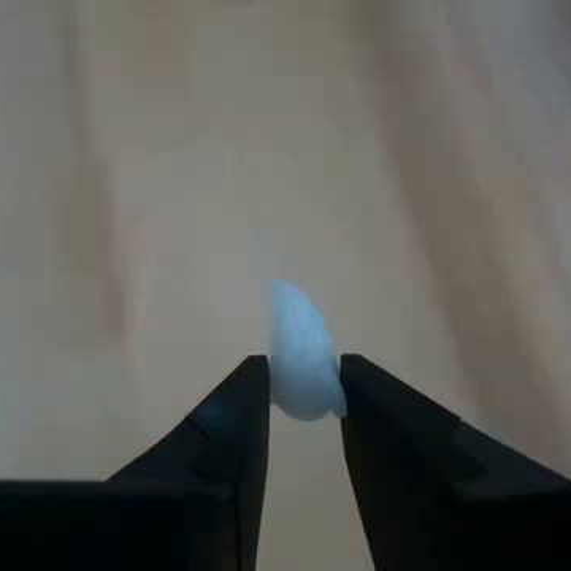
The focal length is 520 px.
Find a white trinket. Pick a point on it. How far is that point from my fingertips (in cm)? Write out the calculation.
Where the fingertips would meet: at (302, 374), depth ≈ 10.9 cm
White trinket: at (294, 357), depth ≈ 11.1 cm
Ahead = object depth − fingertip depth = 11.1 − 10.9 = 0.2 cm
Right of the fingertips ≈ -0.2 cm
Down from the fingertips ≈ -0.3 cm
Straight-line distance = √(ahead² + right² + down²) = √(0.2² + (-0.2)² + (-0.3)²) = 0.4 cm
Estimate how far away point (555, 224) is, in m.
0.20
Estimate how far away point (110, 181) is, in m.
0.20
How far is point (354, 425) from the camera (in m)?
0.09
